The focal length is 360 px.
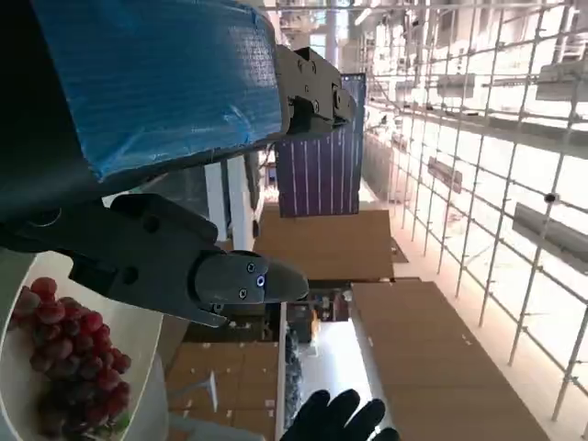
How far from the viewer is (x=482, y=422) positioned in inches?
73.34

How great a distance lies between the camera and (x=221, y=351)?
2.251 metres

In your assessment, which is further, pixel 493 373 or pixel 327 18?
pixel 327 18

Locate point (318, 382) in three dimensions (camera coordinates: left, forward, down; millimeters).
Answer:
(-173, 2437, 1085)

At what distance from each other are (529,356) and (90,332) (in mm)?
3245

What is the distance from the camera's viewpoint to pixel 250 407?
190.1 cm

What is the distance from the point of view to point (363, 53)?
4.327 metres

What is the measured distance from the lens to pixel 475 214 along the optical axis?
3634mm

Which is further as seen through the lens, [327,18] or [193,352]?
[327,18]

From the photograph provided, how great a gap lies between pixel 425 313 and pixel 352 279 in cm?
64.7

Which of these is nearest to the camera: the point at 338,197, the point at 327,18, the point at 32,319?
the point at 32,319

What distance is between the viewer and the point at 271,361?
2183 mm

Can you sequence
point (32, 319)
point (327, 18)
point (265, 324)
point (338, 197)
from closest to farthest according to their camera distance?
point (32, 319)
point (338, 197)
point (265, 324)
point (327, 18)

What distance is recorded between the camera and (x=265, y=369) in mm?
2126

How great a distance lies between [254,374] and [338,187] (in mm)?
1205

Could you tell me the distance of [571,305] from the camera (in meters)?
2.610

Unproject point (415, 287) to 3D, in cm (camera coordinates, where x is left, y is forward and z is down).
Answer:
(-99.8, 292.1, 52.2)

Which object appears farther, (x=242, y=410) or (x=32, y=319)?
(x=242, y=410)

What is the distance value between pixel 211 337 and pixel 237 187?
1264mm

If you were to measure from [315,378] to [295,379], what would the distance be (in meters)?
0.232

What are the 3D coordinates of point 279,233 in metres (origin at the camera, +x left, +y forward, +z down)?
(0.107, 2.974, 0.090)

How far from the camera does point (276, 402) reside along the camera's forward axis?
1.926 metres

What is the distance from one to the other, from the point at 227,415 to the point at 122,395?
1753 mm
